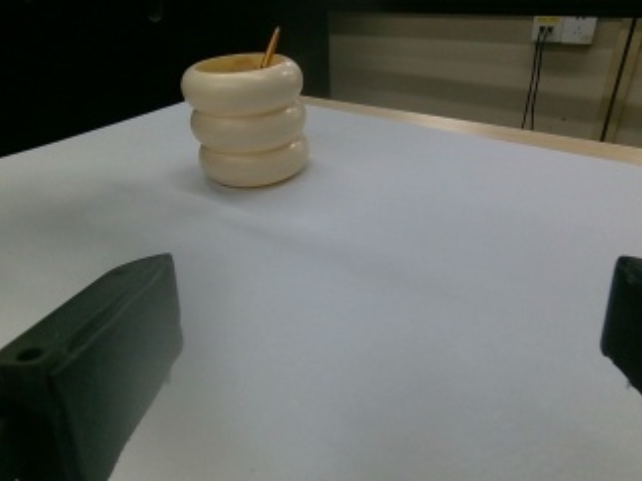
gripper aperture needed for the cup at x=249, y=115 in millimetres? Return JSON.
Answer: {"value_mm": 97}
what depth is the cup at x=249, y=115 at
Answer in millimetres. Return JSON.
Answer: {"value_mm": 351}
